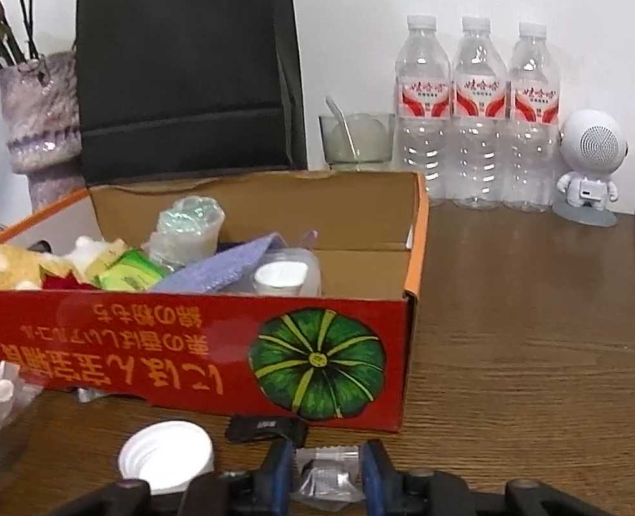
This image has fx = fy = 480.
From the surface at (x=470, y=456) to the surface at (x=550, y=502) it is 123 millimetres.
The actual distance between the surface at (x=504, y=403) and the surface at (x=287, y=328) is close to 117 millimetres.
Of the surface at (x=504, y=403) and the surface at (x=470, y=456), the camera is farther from the surface at (x=504, y=403).
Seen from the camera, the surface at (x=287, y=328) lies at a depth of 189 millimetres.
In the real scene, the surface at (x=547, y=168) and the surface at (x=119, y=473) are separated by 510 millimetres, point to point.
